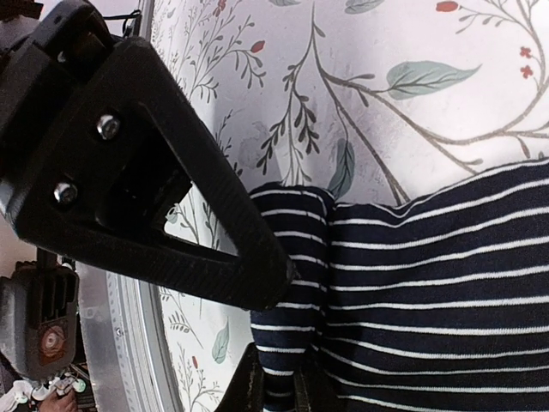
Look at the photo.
whats closer to the camera the surface at [191, 364] or the surface at [58, 113]
=> The nearer to the camera, of the surface at [191, 364] and the surface at [58, 113], is the surface at [58, 113].
Do you think the surface at [350, 85] or the surface at [207, 178] is closer to the camera?
=> Measured from the camera, the closer of the surface at [350, 85] and the surface at [207, 178] is the surface at [207, 178].
i need the depth for the surface at [373, 248]
[cm]
=> In camera coordinates, the surface at [373, 248] has a depth of 8.3 centimetres.
depth from camera for the surface at [263, 366]
[cm]
=> Measured from the camera, the surface at [263, 366] is 7.4 centimetres away.
Depth reading at the surface at [65, 288]? [cm]
=> The range from the camera to the surface at [65, 288] is 10.2 centimetres.
